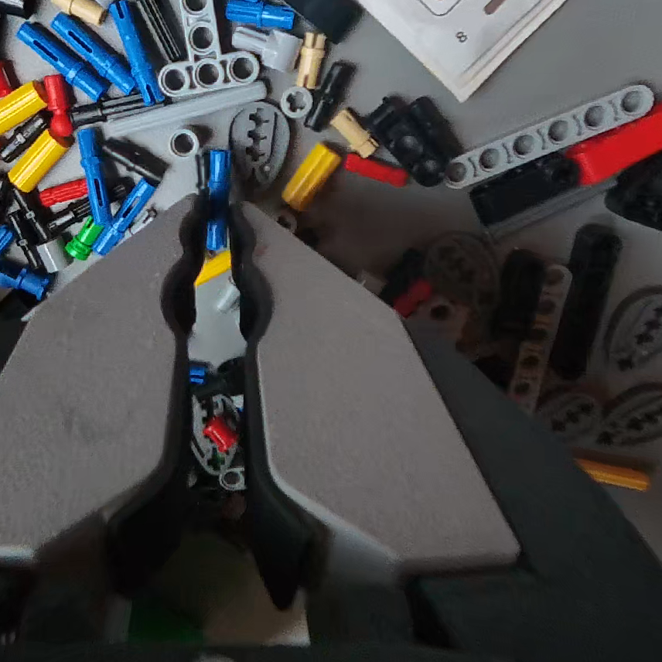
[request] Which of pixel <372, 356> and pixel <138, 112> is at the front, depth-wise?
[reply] Between pixel <372, 356> and pixel <138, 112>, the one that comes first in depth is pixel <372, 356>.
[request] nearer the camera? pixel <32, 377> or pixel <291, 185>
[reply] Of pixel <32, 377> and pixel <291, 185>, the lower depth value goes to pixel <32, 377>.
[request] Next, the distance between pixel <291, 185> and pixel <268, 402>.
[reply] In the real scene, pixel <291, 185> and pixel <268, 402> are separated by 8.1 centimeters, point to point.
